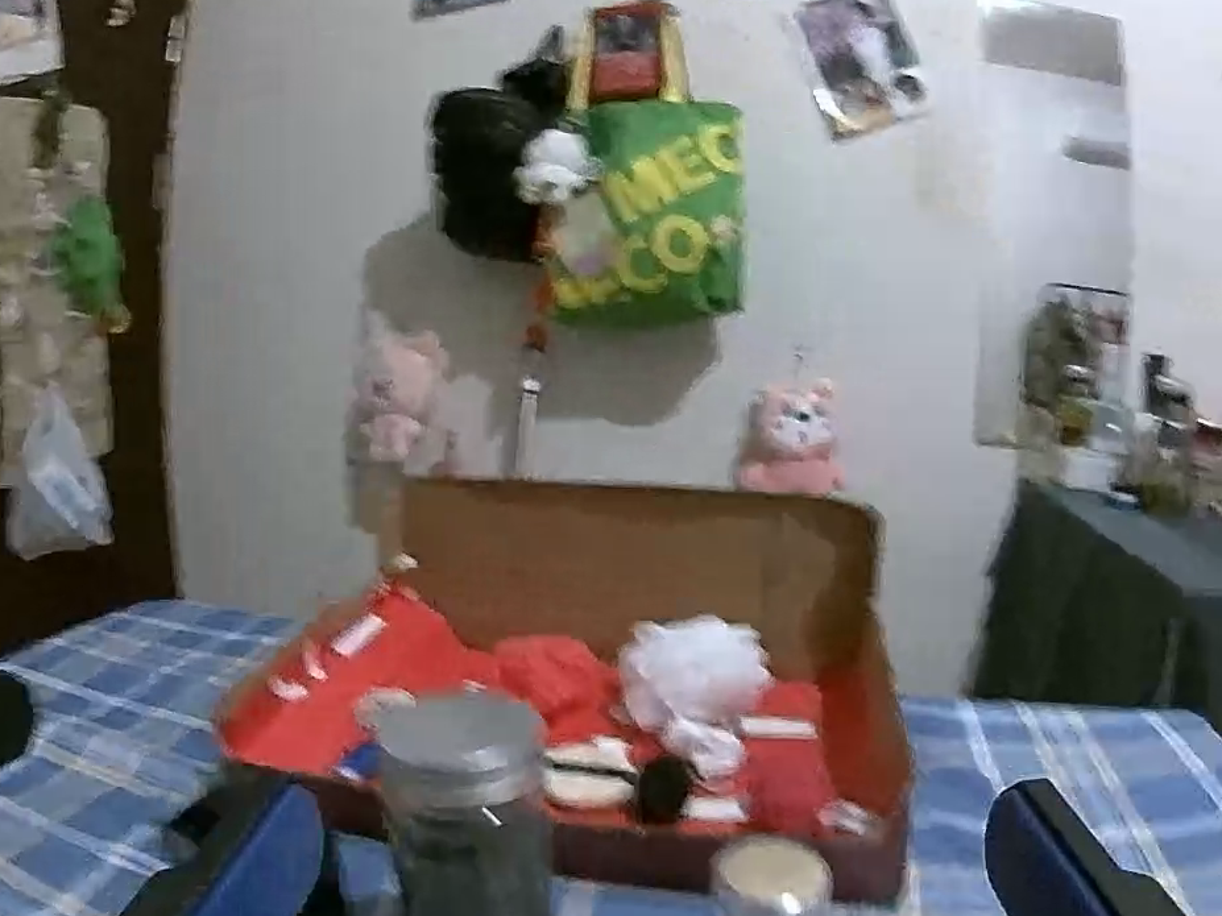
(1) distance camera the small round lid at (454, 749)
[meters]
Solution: Around 0.243 meters.
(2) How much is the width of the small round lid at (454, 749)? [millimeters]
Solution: Just about 51 millimeters.
